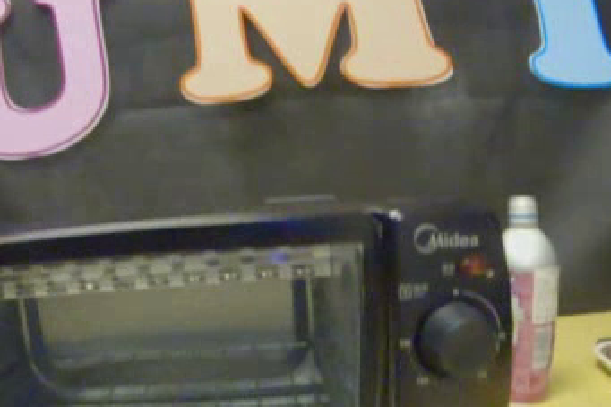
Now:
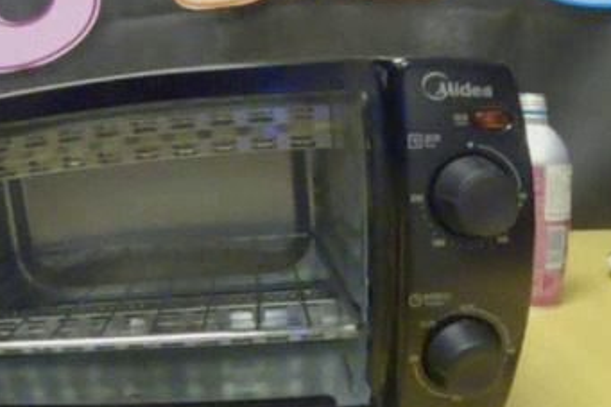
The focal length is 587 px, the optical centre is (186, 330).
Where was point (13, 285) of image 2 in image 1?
[28, 387]
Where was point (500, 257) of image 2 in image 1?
[480, 389]
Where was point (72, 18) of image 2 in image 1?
[82, 108]
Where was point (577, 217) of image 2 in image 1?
[565, 310]
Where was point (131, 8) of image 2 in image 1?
[139, 98]
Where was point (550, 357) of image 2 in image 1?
out of view
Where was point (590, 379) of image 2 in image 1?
out of view
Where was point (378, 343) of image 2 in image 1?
out of view
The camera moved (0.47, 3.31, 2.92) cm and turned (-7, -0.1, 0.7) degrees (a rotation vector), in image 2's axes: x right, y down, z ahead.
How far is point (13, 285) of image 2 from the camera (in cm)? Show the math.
Same point in image 1: (28, 387)
Lens distortion: too large to triangulate
Depth by eye ≈ 41.8 cm
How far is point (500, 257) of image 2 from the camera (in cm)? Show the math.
Same point in image 1: (480, 389)
Lens distortion: too large to triangulate
Depth by eye ≈ 21.5 cm
